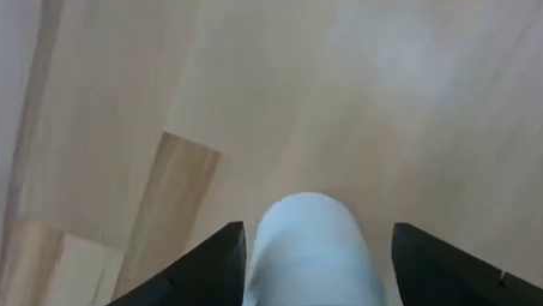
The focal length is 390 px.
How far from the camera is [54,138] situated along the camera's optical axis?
0.490 feet

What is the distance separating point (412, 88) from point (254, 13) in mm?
63

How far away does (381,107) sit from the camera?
0.14 meters

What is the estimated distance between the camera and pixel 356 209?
152 mm

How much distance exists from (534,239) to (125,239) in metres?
0.17

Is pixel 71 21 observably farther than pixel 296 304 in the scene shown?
Yes

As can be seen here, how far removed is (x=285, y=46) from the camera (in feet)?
0.46

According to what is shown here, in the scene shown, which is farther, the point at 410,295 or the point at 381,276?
the point at 381,276

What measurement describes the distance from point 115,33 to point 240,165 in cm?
6.4

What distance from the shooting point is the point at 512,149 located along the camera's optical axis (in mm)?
145

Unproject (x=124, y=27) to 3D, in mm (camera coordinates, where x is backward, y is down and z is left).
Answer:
(-140, -44, 52)

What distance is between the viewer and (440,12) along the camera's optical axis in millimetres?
135

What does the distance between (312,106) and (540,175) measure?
9.4cm

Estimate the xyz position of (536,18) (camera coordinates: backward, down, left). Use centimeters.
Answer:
(-13.5, -4.7, -9.3)

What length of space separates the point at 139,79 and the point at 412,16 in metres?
0.10

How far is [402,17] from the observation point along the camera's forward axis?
13.6 cm

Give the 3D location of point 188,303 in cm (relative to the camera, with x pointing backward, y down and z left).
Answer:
(-6.3, 2.4, 1.3)

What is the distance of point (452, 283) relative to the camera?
0.07m

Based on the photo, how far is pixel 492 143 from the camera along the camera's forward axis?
14.5 centimetres
